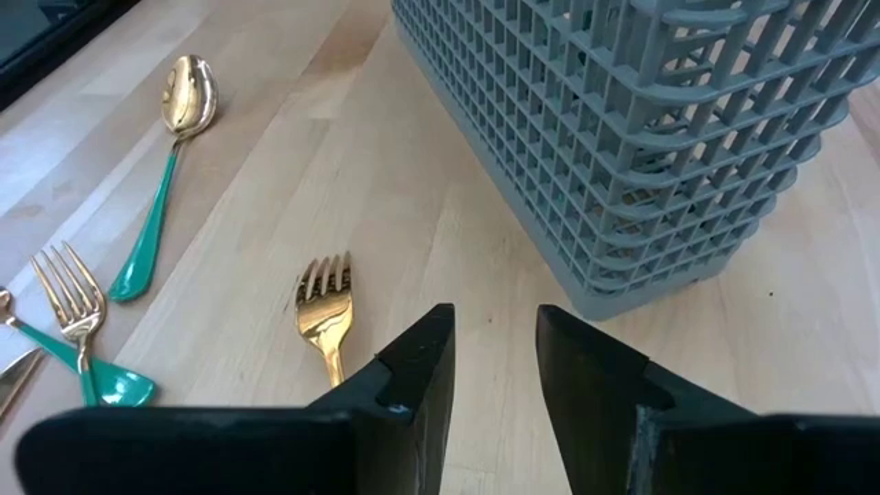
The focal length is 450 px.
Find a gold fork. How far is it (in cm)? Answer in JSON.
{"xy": [325, 308], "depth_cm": 20.3}
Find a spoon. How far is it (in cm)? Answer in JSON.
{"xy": [190, 90], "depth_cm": 32.0}
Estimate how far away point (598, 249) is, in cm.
16.6
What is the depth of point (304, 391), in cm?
19.9
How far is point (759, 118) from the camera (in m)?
0.122
